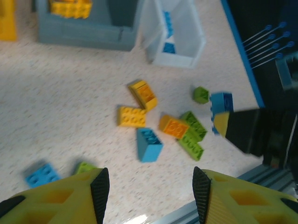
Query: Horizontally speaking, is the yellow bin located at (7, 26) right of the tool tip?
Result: nope
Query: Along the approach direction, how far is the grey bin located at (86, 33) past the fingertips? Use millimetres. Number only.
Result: 231
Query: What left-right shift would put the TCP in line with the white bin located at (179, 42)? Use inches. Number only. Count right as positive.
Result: 2.7
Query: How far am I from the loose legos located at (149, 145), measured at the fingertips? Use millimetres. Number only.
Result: 203
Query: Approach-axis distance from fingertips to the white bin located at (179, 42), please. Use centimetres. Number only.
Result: 41.7
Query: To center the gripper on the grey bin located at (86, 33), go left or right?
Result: left
